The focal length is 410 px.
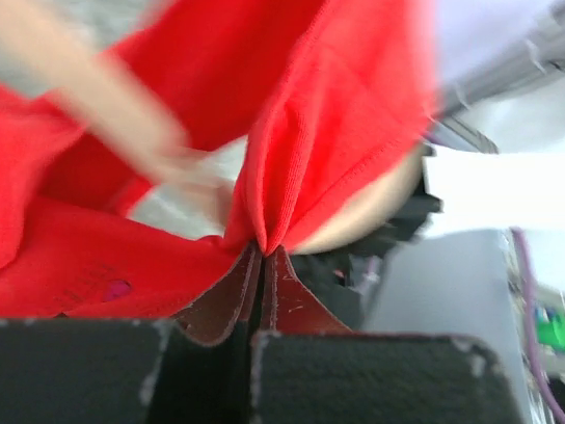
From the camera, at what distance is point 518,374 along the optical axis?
631mm

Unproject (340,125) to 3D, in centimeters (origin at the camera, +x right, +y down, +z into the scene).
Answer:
(2.0, -3.0, 13.8)

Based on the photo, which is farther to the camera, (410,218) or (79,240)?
(410,218)

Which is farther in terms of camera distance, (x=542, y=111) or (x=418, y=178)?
(x=542, y=111)

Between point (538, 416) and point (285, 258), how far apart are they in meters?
0.713

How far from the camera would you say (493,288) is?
66.4 cm

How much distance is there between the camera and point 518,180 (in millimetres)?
309

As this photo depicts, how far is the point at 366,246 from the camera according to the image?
33.6 centimetres

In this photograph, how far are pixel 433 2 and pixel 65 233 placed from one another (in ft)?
1.647

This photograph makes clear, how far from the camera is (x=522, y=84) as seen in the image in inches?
22.24

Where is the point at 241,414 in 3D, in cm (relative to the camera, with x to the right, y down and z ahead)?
(-0.6, 3.2, 6.4)

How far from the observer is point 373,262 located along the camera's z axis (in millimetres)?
468

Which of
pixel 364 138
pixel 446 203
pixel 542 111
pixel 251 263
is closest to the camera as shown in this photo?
pixel 251 263

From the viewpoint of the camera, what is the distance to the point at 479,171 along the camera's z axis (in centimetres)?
31.3

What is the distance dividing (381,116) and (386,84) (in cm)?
1.1

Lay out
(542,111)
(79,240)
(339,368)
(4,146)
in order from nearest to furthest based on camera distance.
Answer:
(339,368)
(79,240)
(4,146)
(542,111)

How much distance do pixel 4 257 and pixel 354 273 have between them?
0.328 meters

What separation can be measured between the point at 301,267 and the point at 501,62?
1.418ft

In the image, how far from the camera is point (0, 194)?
24.1 cm

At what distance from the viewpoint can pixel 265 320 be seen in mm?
81

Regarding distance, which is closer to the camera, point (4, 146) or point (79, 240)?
point (79, 240)

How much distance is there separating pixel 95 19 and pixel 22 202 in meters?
0.197

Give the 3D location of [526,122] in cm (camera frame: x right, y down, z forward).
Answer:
(48.3, -17.8, 79.3)
